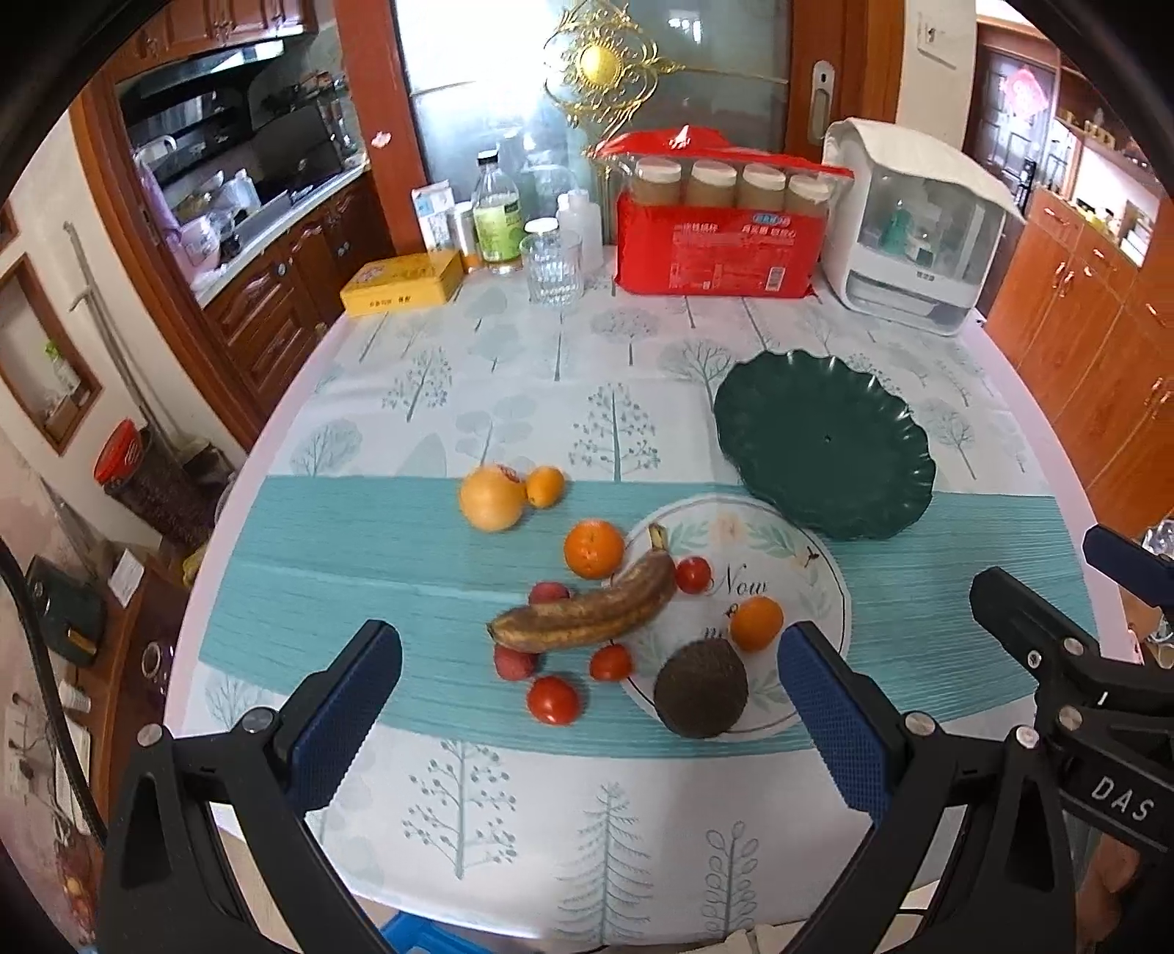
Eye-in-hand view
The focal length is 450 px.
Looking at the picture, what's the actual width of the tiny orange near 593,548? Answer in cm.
Approximately 4.4 cm.
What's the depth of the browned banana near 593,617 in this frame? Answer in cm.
Approximately 28.6 cm.
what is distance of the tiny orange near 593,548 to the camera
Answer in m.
Approximately 0.327 m.
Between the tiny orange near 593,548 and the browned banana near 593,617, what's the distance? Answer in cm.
Approximately 5.8 cm.
